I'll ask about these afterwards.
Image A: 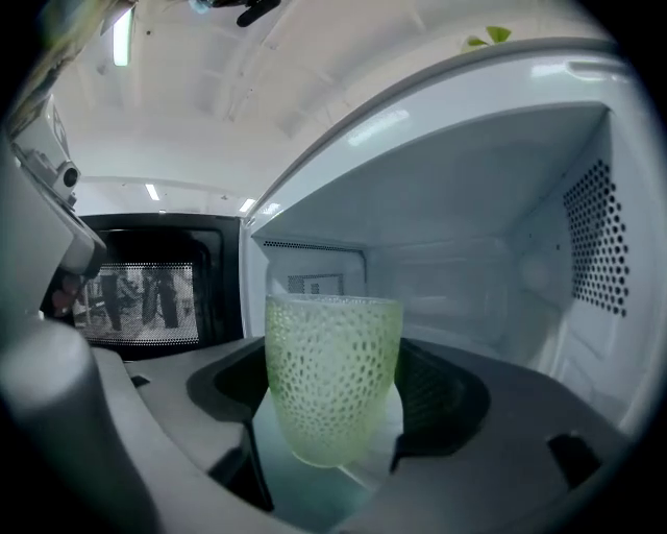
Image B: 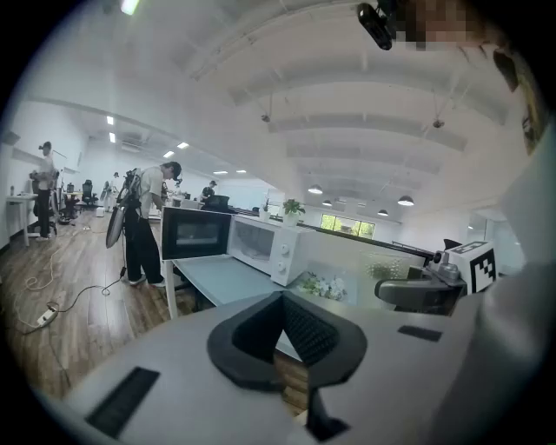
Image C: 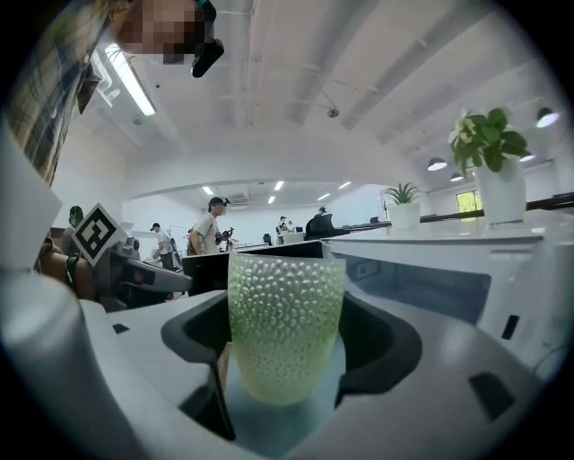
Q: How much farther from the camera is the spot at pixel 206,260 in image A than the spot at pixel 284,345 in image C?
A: 8.9 cm
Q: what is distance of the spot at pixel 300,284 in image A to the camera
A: 27.1 cm
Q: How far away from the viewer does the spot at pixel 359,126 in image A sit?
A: 6.2 cm
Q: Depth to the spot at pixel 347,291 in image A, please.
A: 35.3 cm
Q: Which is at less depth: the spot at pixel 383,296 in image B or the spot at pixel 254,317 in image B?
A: the spot at pixel 254,317 in image B
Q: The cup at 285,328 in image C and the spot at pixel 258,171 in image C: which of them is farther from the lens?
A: the spot at pixel 258,171 in image C
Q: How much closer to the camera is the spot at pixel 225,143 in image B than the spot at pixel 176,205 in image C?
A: 91.2 cm
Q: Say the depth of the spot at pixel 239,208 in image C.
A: 496.2 cm
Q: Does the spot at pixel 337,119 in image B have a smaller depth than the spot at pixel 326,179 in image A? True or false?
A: false
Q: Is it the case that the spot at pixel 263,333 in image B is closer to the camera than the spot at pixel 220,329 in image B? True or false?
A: false
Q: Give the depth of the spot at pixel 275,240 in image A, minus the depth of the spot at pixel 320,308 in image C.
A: 13.5 cm
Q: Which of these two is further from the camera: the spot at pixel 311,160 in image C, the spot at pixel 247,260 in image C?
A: the spot at pixel 311,160 in image C
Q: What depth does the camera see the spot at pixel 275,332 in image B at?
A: 8.5 cm
